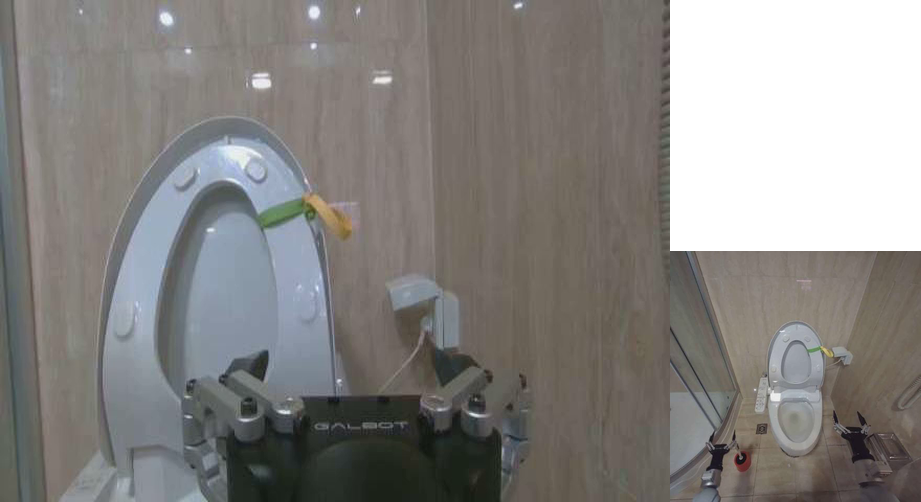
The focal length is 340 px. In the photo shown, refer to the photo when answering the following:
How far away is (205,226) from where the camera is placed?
2.088ft

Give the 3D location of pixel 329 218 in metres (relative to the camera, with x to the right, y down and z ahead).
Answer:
(-0.014, -0.048, 0.563)

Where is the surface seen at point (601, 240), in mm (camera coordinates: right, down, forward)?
(285, -13, 360)

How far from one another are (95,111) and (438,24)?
89.7 cm

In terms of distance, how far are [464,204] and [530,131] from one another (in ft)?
0.786

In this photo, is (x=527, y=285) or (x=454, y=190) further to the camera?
(x=454, y=190)

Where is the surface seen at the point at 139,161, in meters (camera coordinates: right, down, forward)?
(-0.525, -0.188, 0.882)

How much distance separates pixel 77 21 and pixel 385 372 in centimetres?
104.9

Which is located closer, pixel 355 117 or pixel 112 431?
pixel 112 431

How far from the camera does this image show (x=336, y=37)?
0.897 metres

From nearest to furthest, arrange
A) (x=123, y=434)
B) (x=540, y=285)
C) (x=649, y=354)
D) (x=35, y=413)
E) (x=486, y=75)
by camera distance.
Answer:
(x=649, y=354), (x=540, y=285), (x=123, y=434), (x=486, y=75), (x=35, y=413)

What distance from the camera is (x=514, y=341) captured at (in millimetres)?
542

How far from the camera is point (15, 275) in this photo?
2.759 ft

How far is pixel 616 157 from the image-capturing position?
341 mm

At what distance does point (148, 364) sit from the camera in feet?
1.767

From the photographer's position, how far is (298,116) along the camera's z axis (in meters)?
0.902

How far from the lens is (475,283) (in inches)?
26.94

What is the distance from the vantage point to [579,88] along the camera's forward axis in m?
0.387

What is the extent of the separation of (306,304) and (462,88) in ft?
1.556

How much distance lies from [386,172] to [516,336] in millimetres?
485

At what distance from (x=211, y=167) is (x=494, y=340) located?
572 mm

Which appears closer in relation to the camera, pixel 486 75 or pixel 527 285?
pixel 527 285

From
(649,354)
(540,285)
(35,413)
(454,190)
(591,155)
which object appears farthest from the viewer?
(35,413)
